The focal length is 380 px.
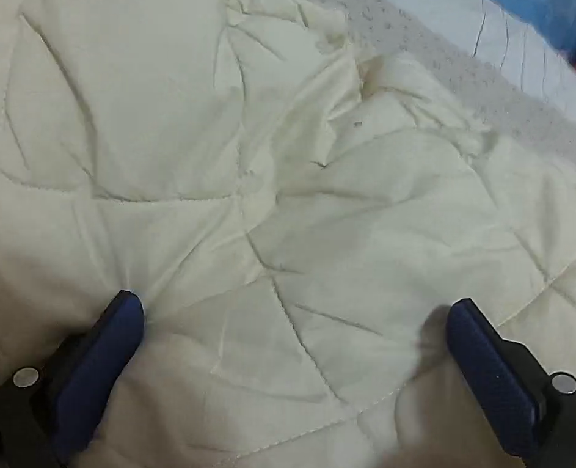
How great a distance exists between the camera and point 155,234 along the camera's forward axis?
0.357 ft

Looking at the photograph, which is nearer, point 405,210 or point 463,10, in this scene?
point 405,210

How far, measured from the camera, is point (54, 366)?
72mm

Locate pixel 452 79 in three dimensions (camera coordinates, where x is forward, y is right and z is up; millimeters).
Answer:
(391, 198, 181)

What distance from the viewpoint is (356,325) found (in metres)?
0.107

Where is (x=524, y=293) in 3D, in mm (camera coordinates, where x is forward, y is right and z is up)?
(120, 88, -24)

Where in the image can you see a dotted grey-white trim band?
(424, 56)

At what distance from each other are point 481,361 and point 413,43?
43.6cm

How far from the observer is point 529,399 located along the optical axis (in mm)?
63

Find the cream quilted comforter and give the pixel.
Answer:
(185, 92)

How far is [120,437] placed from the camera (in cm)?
8.5

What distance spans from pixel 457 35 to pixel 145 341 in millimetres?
592

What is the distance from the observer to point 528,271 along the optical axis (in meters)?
0.123

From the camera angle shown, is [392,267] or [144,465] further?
[392,267]

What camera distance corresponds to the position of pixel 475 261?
0.120m

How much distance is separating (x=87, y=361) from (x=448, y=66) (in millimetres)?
481

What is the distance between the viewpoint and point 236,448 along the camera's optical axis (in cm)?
8.8

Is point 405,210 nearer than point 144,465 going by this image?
No

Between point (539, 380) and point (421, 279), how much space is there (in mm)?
53
